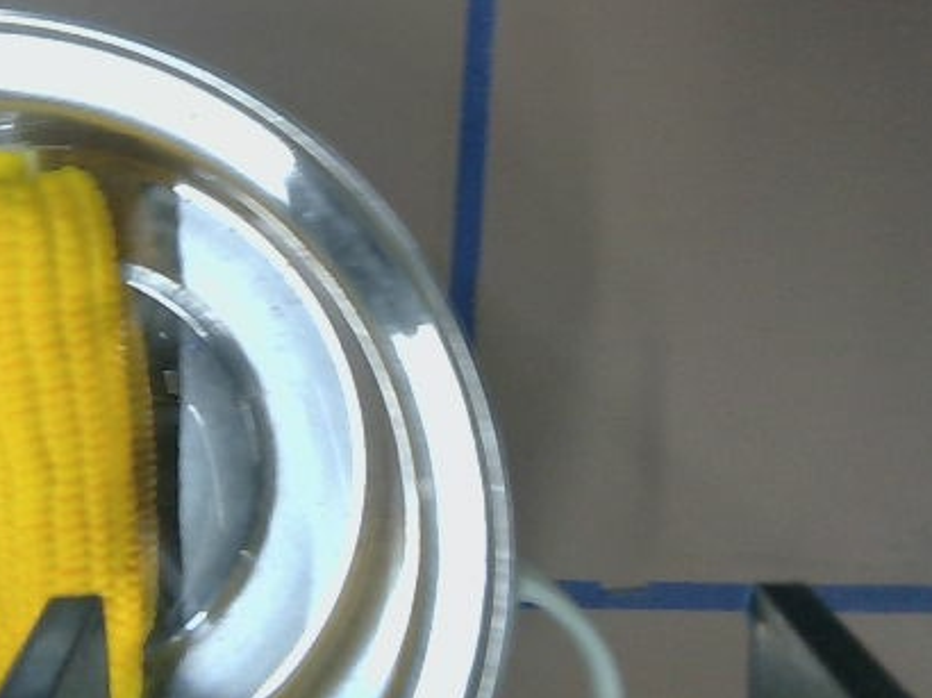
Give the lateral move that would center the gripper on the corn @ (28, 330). 9.7 centimeters to the left
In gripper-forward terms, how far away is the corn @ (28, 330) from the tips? ~12.2 centimeters
